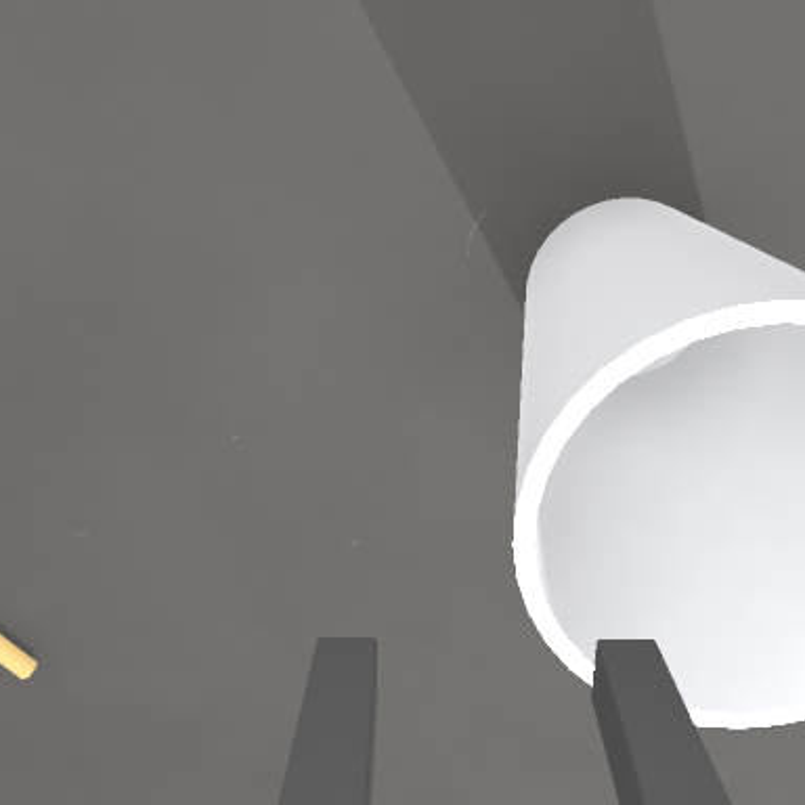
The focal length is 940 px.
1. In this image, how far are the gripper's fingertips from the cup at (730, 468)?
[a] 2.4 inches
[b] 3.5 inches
b
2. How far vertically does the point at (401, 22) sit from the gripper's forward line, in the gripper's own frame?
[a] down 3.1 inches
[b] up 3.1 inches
b
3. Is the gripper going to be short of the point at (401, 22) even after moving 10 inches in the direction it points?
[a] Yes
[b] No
b
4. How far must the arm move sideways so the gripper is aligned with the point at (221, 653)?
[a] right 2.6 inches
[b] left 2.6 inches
b
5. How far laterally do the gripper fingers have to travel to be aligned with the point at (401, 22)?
Left 0.5 inches
